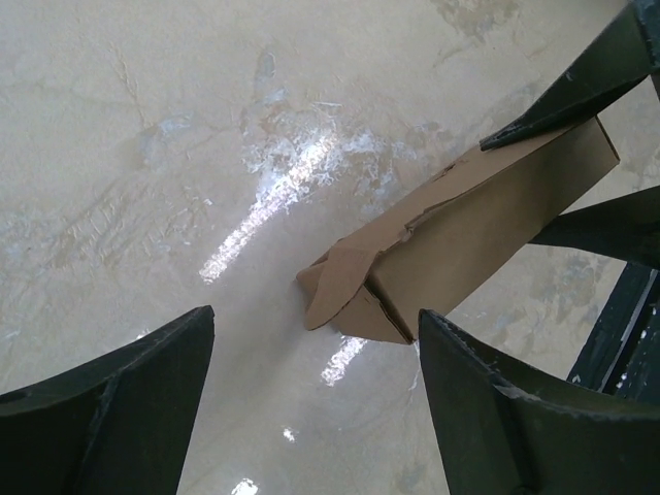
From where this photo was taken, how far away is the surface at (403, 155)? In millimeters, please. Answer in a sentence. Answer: Looking through the camera, the surface at (403, 155) is about 306 mm away.
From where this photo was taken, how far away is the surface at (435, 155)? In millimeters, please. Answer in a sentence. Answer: Looking through the camera, the surface at (435, 155) is about 313 mm away.
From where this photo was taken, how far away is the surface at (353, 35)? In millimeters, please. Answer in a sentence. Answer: Looking through the camera, the surface at (353, 35) is about 311 mm away.
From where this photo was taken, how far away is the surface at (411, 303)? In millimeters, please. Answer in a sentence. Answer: Looking through the camera, the surface at (411, 303) is about 179 mm away.
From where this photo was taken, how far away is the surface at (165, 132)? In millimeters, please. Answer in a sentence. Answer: Looking through the camera, the surface at (165, 132) is about 265 mm away.
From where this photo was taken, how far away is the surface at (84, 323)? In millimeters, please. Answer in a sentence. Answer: Looking through the camera, the surface at (84, 323) is about 237 mm away.
